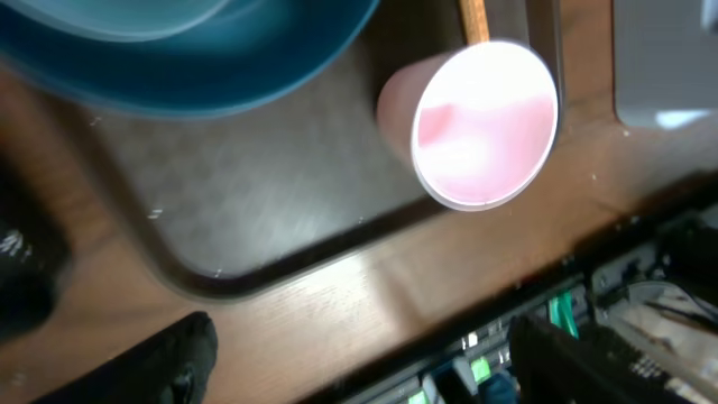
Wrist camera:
- From the wrist camera, does the brown tray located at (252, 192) show up left or right of the gripper?
- left
- Would a 3 in advance of the TCP along its approach vector fall short of the brown tray?
- yes
